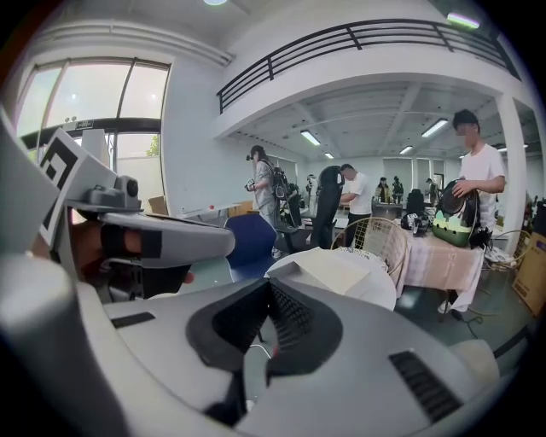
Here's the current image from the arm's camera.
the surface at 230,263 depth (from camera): 94 cm
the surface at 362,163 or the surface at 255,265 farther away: The surface at 362,163
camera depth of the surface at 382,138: 306 cm
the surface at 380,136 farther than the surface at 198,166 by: 53 cm
